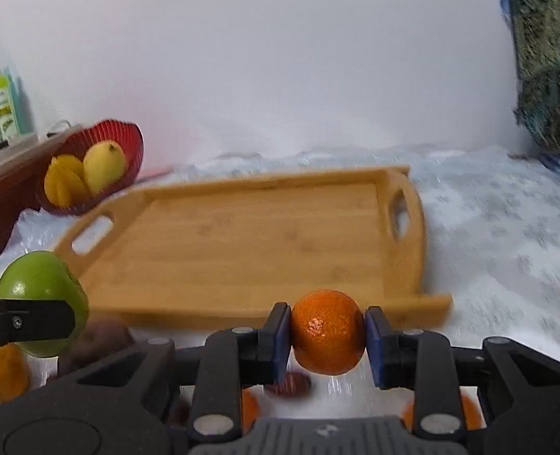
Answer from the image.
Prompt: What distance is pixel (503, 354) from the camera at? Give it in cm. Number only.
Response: 7.6

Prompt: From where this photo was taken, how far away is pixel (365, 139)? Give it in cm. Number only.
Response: 72.8

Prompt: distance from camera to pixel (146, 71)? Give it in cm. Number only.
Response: 74.0

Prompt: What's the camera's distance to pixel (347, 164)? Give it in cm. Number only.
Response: 58.6

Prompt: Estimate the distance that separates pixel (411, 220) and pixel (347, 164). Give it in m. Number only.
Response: 0.301

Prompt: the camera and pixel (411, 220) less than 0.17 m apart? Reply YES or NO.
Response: NO

